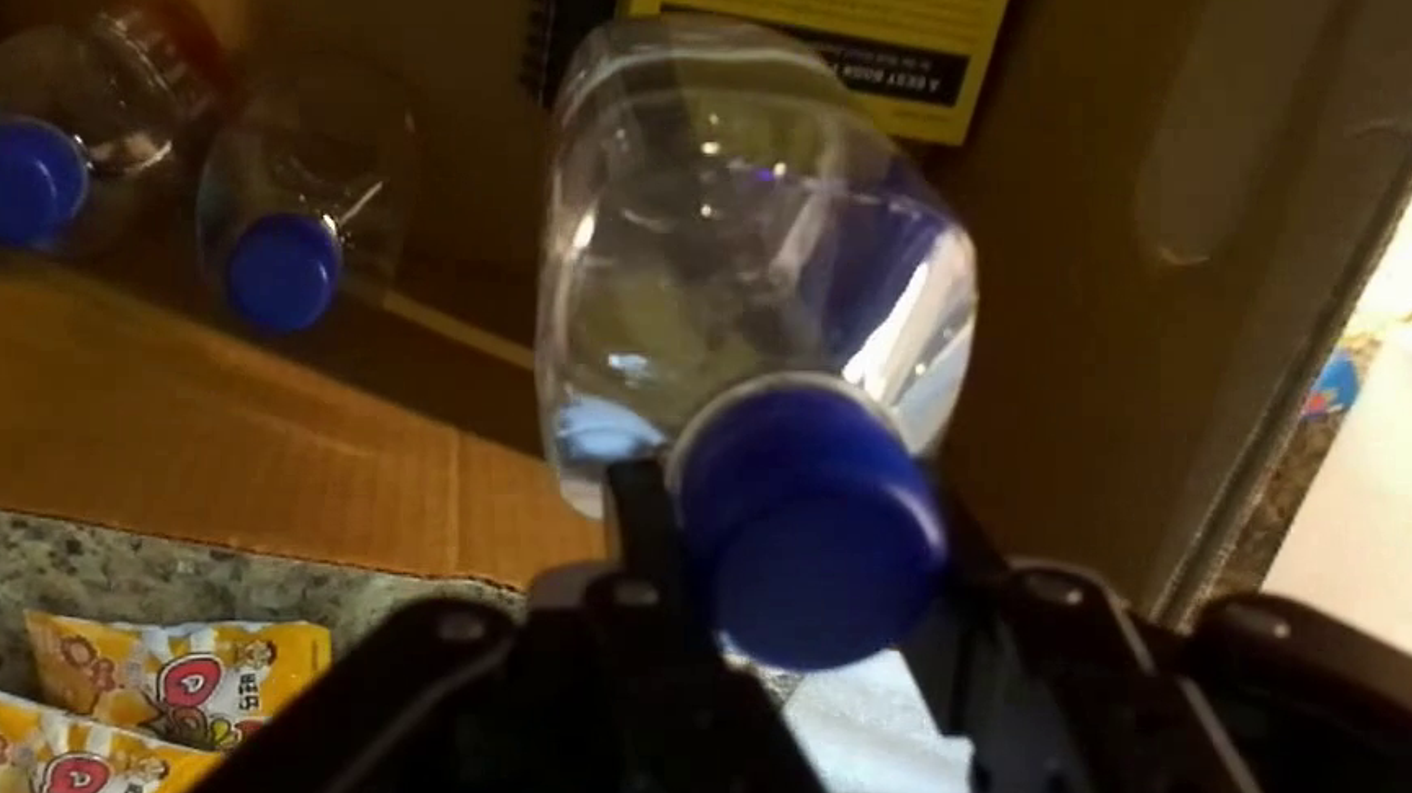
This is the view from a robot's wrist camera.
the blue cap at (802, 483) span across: 2.9 centimeters
